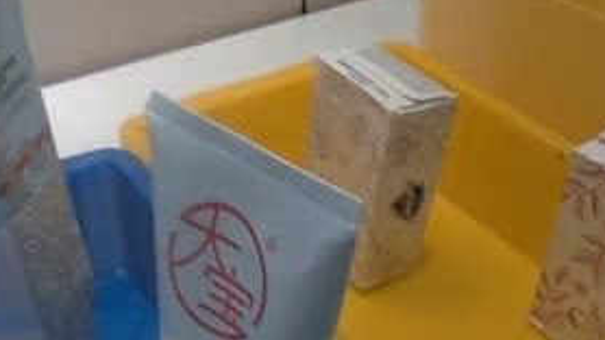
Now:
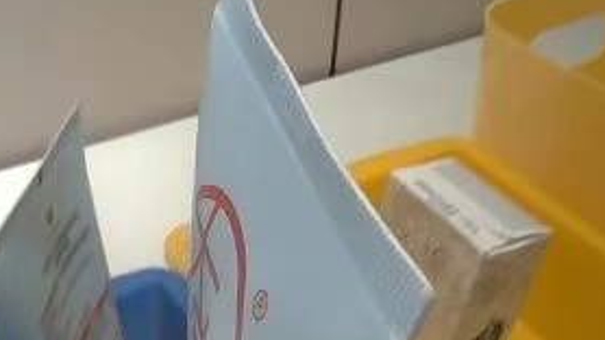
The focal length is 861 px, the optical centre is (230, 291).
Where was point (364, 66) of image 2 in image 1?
[335, 5]
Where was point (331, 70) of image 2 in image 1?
[303, 9]
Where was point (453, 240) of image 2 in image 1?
[369, 107]
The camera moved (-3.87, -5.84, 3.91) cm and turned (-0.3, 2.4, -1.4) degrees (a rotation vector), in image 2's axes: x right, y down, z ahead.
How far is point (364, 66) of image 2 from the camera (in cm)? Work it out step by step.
Match in image 1: (335, 5)
Lens distortion: small
With the camera's turn undone = (335, 5) rotated by (0.3, -2.4, 1.4) degrees = (306, 3)
Disparity in y = 3 − 66 = -63 px
Pixels from centre = 3 − 291 = -288 px
Depth = (focal length × move down − pixels from centre × move ahead) ÷ disparity = (861 × (-5.84) − (-288) × 3.91) ÷ (-63) = (-5028.24 − (-1126.08)) ÷ (-63) = -3902.16 ÷ (-63) = 61.9 cm
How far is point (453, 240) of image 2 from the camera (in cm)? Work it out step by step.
Match in image 1: (369, 107)
Lens distortion: small
With the camera's turn undone = (369, 107) rotated by (0.3, -2.4, 1.4) degrees = (337, 106)
Disparity in y = 106 − 240 = -134 px
Pixels from centre = 106 − 291 = -185 px
Depth = (focal length × move down − pixels from centre × move ahead) ÷ disparity = (861 × (-5.84) − (-185) × 3.91) ÷ (-134) = (-5028.24 − (-723.35)) ÷ (-134) = -4304.89 ÷ (-134) = 32.1 cm
